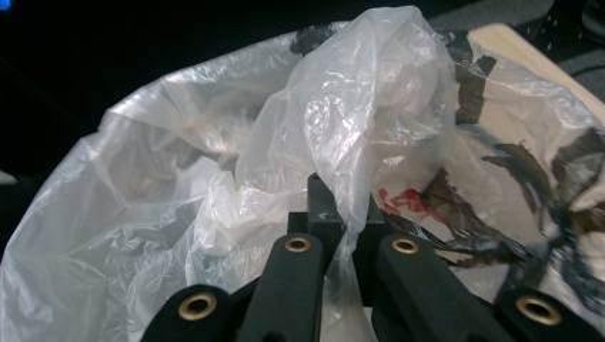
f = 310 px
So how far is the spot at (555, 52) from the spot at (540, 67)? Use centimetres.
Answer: ~112.0 cm
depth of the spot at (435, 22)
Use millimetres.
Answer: ~1601 mm
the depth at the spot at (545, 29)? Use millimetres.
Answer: ~1385 mm
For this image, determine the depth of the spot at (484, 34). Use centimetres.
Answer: ~58.1 cm
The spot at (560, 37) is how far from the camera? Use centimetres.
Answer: ~135.1 cm
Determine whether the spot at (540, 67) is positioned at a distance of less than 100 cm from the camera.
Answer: Yes
